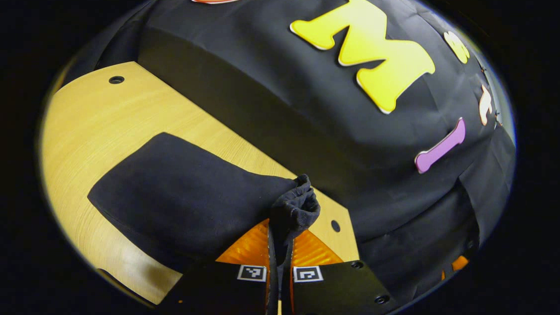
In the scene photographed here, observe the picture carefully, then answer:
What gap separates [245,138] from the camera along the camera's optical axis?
0.462 m

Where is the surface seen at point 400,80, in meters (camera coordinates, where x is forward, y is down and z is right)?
(0.285, -0.235, 0.316)

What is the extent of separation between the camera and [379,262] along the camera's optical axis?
0.533m

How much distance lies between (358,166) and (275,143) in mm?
269

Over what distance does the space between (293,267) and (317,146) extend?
39.6cm

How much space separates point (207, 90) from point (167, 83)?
174 mm

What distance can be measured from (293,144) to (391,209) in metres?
0.495

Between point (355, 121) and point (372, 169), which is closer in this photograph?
point (355, 121)

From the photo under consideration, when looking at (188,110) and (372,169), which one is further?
(372,169)

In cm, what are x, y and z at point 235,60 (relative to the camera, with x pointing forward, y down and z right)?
(31.2, -27.1, -11.1)

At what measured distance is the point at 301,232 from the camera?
4.30 inches

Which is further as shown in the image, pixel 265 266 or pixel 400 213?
pixel 400 213

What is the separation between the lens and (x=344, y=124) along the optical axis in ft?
1.210

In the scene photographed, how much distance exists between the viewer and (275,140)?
45.3 centimetres

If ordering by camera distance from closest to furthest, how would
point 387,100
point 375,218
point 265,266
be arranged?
point 265,266, point 387,100, point 375,218

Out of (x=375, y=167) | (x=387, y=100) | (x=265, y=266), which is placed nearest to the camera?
(x=265, y=266)

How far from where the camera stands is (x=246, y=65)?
1.049 ft

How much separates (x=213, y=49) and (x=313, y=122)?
0.347m

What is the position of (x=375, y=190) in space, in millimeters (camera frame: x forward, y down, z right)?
(494, 135, 346)

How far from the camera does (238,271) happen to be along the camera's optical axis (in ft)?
0.190

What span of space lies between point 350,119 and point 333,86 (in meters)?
0.100

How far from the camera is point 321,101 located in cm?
35.0

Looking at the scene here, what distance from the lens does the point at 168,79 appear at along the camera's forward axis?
13.79 inches
